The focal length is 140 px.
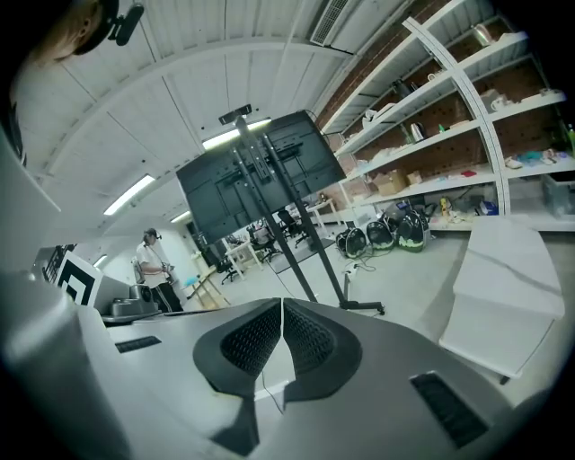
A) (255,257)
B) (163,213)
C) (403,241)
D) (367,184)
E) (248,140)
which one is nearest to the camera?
(248,140)

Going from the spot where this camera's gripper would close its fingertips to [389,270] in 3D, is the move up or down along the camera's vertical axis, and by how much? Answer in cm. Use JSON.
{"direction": "down", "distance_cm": 33.6}

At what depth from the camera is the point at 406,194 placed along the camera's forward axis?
1.203 m

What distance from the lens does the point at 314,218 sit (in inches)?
183.16

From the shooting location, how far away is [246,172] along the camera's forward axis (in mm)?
794

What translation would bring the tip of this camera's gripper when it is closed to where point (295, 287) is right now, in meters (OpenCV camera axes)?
(0.160, 0.709, 1.727)

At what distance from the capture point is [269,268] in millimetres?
3088

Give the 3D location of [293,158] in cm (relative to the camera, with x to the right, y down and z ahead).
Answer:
(6.7, -54.1, 92.5)

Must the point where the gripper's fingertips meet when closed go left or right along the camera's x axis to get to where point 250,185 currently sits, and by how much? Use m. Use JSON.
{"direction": "left", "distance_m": 0.202}

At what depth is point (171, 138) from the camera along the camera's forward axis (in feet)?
5.153

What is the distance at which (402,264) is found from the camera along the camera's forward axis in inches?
44.11

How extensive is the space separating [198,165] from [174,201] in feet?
12.356

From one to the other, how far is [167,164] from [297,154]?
2.770 metres

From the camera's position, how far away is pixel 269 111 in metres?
2.161

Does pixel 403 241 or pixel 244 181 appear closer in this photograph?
pixel 244 181

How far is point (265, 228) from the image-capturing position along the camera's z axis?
3.638 meters

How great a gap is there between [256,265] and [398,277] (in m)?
3.350

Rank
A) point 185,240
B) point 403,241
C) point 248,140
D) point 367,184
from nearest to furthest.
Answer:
point 248,140 → point 403,241 → point 367,184 → point 185,240

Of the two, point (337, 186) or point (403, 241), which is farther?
point (337, 186)

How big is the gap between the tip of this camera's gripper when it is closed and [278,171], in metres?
0.923

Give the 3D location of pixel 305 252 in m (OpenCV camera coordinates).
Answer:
(0.160, 0.157, 1.036)

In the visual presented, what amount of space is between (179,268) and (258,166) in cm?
460.7

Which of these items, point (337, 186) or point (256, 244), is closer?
point (337, 186)

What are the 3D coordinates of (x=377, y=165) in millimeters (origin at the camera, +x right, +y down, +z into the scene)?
(1123, -803, 1358)

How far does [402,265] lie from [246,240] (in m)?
2.977

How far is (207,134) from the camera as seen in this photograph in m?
1.994

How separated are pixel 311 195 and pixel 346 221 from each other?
1.385 meters
